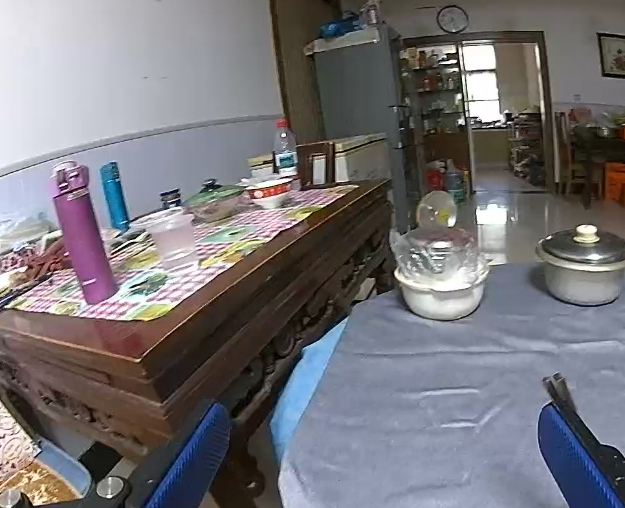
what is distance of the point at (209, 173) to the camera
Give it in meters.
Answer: roughly 2.01 m
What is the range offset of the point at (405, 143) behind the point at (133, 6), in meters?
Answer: roughly 1.79 m
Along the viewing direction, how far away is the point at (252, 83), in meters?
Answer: roughly 2.36 m
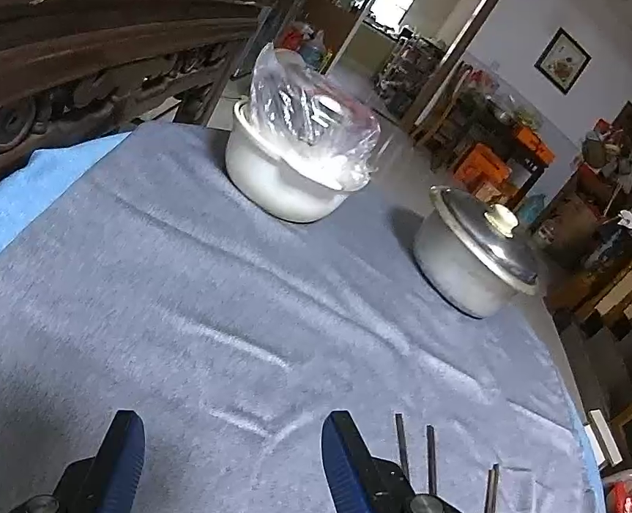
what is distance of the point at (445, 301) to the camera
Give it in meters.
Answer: roughly 0.63 m
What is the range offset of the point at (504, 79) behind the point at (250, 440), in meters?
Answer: roughly 3.93 m
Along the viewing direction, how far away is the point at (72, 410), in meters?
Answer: roughly 0.23 m
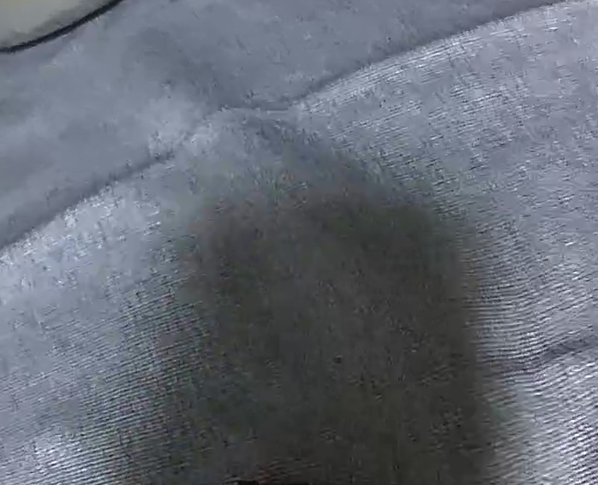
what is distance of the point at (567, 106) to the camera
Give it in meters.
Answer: roughly 0.16 m
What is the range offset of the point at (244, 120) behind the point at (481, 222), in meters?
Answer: roughly 0.04 m
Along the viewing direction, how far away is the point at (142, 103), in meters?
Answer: roughly 0.20 m
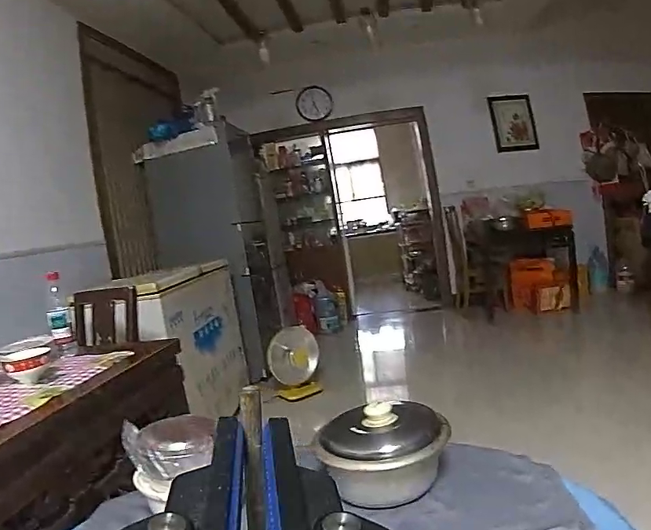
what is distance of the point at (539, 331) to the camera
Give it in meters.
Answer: roughly 3.50 m
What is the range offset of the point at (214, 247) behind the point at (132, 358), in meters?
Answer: roughly 2.17 m
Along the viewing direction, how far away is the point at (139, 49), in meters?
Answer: roughly 3.41 m
